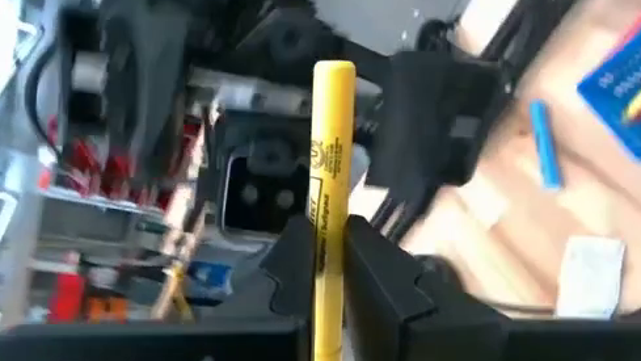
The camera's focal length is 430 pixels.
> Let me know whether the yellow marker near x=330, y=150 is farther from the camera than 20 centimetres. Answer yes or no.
no
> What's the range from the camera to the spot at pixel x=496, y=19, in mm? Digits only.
667
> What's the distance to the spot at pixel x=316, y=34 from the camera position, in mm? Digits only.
183
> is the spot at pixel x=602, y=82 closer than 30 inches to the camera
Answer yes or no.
yes
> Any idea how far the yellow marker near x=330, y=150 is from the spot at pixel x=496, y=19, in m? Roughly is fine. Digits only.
0.68
